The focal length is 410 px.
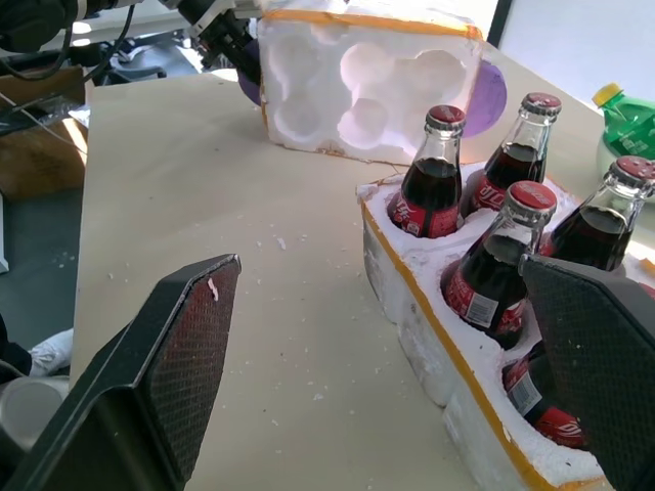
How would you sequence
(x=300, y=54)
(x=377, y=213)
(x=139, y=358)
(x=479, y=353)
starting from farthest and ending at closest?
1. (x=300, y=54)
2. (x=377, y=213)
3. (x=479, y=353)
4. (x=139, y=358)

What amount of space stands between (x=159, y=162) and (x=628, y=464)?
1.893 ft

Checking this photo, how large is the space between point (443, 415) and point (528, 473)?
0.093 meters

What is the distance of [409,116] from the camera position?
50.0 centimetres

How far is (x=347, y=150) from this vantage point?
54.7cm

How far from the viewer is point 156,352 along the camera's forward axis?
0.197 ft

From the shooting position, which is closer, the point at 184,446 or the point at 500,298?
the point at 184,446

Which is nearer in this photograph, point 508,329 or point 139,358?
point 139,358

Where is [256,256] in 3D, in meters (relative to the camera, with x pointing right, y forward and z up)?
(-0.070, 0.428, -0.012)

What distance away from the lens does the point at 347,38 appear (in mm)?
447

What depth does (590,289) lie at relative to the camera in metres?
0.073

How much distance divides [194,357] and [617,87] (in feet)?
1.956

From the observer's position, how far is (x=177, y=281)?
0.074 meters

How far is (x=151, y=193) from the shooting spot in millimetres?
502

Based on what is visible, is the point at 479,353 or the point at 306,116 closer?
the point at 479,353

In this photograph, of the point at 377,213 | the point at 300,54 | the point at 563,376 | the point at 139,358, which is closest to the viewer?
the point at 139,358

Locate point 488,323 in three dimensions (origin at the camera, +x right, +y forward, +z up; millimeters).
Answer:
(109, 264, -52)

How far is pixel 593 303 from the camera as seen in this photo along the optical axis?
72 millimetres

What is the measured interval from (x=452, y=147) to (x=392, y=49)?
0.715ft

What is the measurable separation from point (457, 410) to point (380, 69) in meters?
0.375

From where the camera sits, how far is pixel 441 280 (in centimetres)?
29.3

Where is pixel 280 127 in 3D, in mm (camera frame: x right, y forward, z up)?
(-55, 537, 156)

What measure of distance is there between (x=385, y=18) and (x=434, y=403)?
0.382 metres
